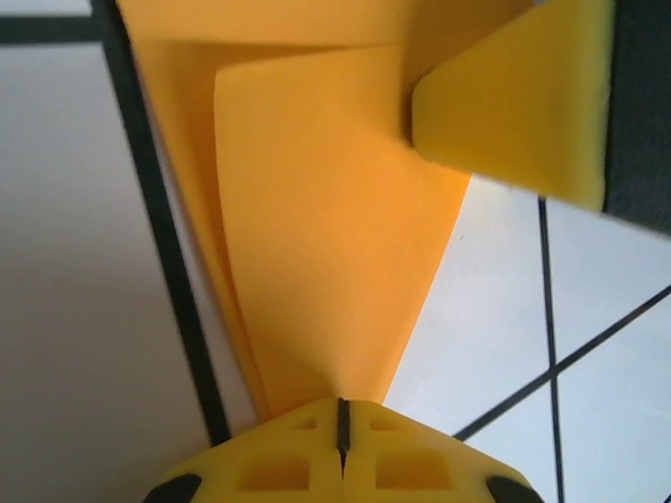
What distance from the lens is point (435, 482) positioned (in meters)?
0.07

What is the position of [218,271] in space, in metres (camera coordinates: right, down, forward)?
(-0.020, 0.003, 0.079)

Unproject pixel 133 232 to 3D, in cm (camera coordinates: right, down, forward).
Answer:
(-3.1, -0.3, 7.1)

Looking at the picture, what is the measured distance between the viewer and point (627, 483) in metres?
0.18

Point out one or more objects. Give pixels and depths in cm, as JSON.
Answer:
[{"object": "orange paper", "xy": [316, 207], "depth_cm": 8.7}]

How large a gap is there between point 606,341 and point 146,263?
0.15 meters

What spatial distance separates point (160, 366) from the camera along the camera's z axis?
0.246ft

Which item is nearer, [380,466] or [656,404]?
[380,466]

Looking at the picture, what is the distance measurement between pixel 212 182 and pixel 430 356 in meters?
0.07

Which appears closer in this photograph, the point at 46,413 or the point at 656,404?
the point at 46,413

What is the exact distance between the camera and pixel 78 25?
6.4cm

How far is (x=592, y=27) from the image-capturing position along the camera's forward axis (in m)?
0.06

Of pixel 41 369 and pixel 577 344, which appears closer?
pixel 41 369

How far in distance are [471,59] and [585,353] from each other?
11.3cm

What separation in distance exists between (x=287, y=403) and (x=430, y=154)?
57 mm

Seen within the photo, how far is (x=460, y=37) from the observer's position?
0.341ft

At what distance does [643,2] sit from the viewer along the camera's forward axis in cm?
6.2

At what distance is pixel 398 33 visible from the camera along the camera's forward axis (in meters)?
0.09
